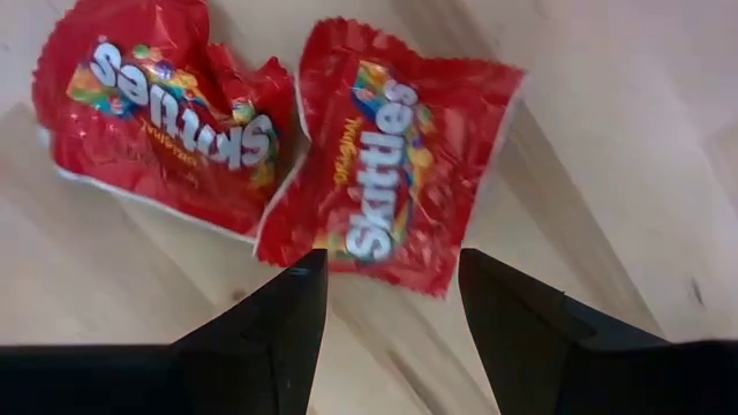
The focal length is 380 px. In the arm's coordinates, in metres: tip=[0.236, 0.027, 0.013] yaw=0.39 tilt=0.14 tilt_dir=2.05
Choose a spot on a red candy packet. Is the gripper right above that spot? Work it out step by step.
Red candy packet: at (406, 113)
Spot straight below the gripper: (400, 252)
Error right in the picture: about 0.001 m
Error up in the picture: about 0.044 m
Picture right, in the arm's axes = (cos(yaw), sin(yaw)) = (cos(0.39), sin(0.39)) = (0.925, 0.380)
Picture up, in the arm's axes = (-sin(yaw), cos(yaw)) = (-0.380, 0.925)
Move = error right * picture right + error up * picture up = 0.001 * (0.925, 0.380) + 0.044 * (-0.380, 0.925) = (-0.016, 0.041) m
Target = tip + move = (0.236, 0.027) + (-0.016, 0.041) = (0.220, 0.068) m
Distance to move = sqrt((-0.016)^2 + 0.041^2) = 0.044 m
Lined up (within 0.02 m)? 0.044 >= 0.02, so no
